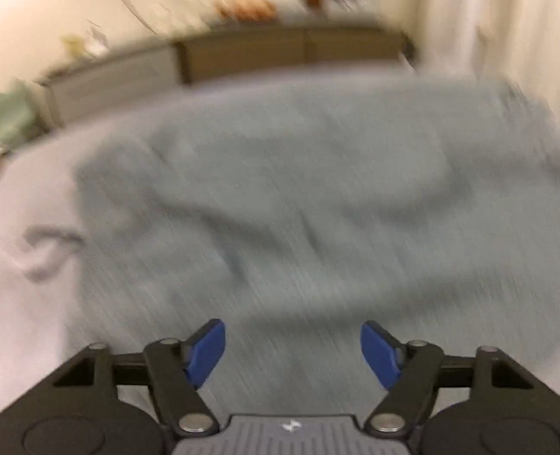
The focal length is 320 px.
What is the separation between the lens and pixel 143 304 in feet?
0.816

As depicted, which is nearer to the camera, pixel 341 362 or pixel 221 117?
pixel 341 362

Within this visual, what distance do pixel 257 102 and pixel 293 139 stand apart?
0.142 m

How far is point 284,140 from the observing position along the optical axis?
412 mm

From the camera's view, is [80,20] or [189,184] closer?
[189,184]

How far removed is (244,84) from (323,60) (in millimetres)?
1036

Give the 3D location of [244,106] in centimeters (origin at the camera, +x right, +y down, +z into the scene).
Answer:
(-5.9, -19.5, 49.6)

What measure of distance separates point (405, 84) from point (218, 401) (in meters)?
0.629

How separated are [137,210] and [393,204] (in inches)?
10.72

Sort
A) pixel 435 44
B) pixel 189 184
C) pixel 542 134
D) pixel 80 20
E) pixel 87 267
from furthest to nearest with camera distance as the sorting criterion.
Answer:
pixel 435 44, pixel 80 20, pixel 542 134, pixel 189 184, pixel 87 267

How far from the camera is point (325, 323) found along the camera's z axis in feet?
0.758

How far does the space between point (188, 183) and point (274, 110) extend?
0.202 metres

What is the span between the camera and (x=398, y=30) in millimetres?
1383

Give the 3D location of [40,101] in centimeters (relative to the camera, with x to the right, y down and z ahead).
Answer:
(-128.5, -70.6, 129.1)

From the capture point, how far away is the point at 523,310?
22.2 cm

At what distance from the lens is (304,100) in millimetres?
505

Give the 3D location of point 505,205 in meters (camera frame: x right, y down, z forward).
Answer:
(0.267, -0.032, 0.318)

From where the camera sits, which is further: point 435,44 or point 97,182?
point 435,44

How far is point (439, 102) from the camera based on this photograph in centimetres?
51.9

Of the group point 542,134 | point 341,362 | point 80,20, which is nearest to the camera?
point 341,362

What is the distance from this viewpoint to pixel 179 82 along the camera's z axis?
1.302 m

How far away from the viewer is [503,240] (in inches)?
11.01

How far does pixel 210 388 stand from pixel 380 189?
256 millimetres
